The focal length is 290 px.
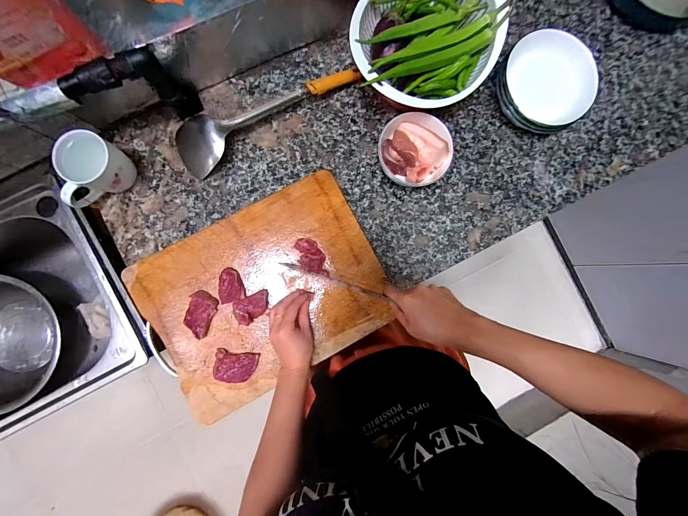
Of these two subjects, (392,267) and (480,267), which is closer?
(392,267)

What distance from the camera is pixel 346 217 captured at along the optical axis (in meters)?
0.513

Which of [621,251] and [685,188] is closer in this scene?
[685,188]

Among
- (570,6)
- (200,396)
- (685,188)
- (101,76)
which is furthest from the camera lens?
(685,188)

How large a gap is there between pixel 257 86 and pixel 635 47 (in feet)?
2.502

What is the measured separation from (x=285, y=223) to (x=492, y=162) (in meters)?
0.410

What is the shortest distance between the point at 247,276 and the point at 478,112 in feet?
1.747

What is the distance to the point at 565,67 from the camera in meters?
0.516

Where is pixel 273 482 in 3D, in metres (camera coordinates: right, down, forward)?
(-0.088, 0.279, 0.360)

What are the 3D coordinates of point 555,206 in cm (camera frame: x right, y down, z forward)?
(40.9, -10.0, 55.9)

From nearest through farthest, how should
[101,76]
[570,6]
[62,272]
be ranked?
[101,76], [570,6], [62,272]

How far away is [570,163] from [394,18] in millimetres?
425

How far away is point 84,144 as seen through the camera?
16.69 inches

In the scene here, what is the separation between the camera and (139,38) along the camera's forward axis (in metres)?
0.400

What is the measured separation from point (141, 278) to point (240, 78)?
393 mm

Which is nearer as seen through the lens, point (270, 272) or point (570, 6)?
point (270, 272)

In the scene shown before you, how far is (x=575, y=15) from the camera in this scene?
1.892 ft

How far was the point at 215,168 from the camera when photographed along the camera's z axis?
1.678 feet

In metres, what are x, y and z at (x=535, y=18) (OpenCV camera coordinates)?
(0.379, -0.474, 0.571)

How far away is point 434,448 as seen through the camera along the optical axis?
0.735 ft

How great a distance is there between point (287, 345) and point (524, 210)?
50.0 centimetres

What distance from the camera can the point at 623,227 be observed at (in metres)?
1.214

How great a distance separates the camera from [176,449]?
4.287ft
